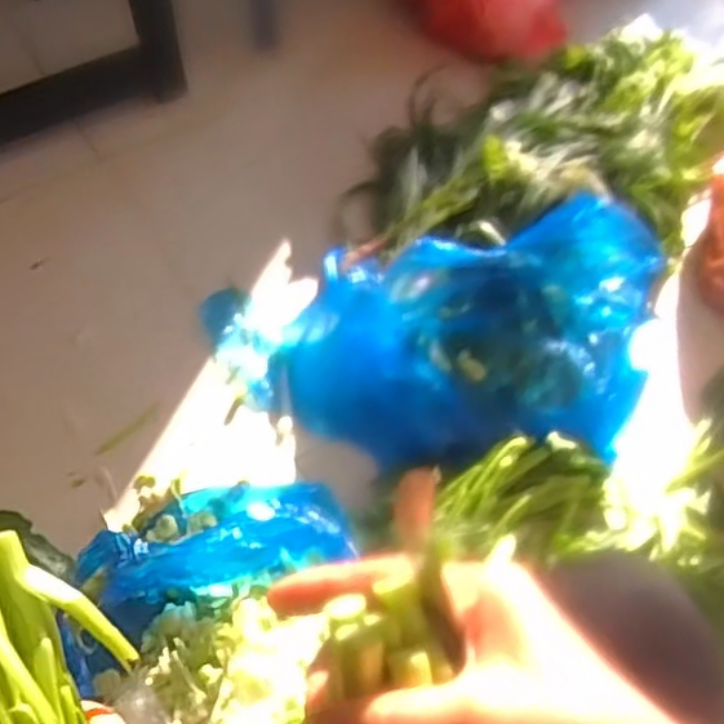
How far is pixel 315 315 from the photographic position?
106.3 cm

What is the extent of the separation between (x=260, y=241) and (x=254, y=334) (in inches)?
5.84

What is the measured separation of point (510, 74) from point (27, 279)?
76.2 centimetres

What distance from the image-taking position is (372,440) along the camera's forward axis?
0.943m

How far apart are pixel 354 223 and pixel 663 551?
576mm

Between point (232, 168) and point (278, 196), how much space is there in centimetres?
7.9

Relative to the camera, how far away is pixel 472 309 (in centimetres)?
97.6

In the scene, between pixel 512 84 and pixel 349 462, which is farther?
pixel 512 84

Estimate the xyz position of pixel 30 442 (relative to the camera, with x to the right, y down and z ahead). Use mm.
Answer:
(-391, 94, 980)

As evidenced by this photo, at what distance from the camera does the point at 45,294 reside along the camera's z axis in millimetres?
1113

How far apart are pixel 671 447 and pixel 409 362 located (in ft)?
1.031

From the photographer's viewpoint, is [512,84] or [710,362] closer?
[710,362]

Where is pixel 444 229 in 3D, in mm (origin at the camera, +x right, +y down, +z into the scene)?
(98, -158, 1030)

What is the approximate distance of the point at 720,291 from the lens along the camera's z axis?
42.93 inches

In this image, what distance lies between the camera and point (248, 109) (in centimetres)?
125.7

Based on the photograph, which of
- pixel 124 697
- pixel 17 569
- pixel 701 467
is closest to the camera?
pixel 17 569

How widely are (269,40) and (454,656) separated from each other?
1170 mm

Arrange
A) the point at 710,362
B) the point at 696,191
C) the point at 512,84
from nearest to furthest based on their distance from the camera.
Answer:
the point at 710,362
the point at 696,191
the point at 512,84

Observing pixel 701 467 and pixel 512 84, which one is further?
pixel 512 84

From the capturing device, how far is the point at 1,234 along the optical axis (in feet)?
3.839

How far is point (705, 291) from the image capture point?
111.0 cm

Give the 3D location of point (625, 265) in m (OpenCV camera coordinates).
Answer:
(0.303, -0.111, 0.998)

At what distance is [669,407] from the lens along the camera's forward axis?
101.4cm
